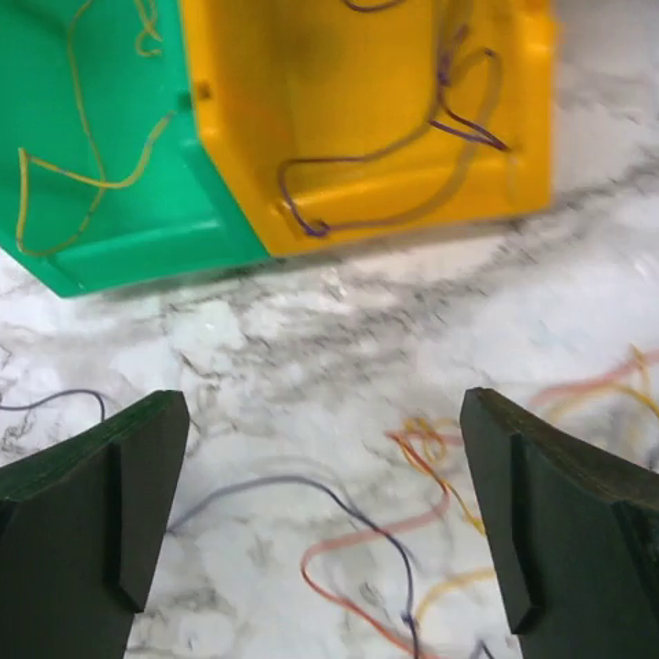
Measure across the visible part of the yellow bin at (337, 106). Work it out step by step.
Real span ~ 12.3 cm
Opposite edges: (198, 128), (549, 128)
Span in the image = 549 - 198 = 351 px
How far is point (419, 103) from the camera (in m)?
0.243
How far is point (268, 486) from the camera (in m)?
0.281
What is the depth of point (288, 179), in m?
0.231
